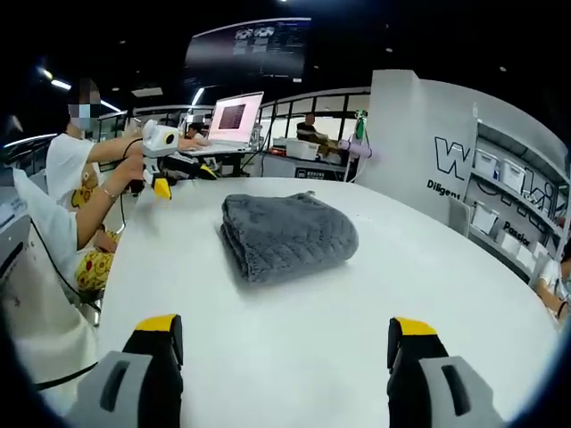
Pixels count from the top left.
how far the surface at column 279, row 141 from the surface at column 337, row 256
Give it in metres. Reply in plain English.
I'd say 2.832 meters.
What is the depth value of the surface at column 287, row 277? Give it in metres. Reply in plain English.
Maybe 0.225 meters.
Depth of the surface at column 279, row 141 from the viewer? Give it in metres. Reply in plain English.
The camera is 2.693 meters from the surface at column 279, row 141.
Quick one: the surface at column 203, row 293 nearer the lens than the surface at column 323, row 114? (yes/no)
Yes
How much distance separates the camera from the surface at column 426, row 182? Give it in metres. Reply in plain English.
It's 1.962 meters away.
Which one is closer up, the surface at column 337, row 256 or the surface at column 358, row 206? Reply in plain English.
The surface at column 337, row 256, by the look of it.
Q: distance between the surface at column 323, row 114 and the surface at column 287, row 277? Give it in metres. Reply in plain English.
4.571 meters or so.
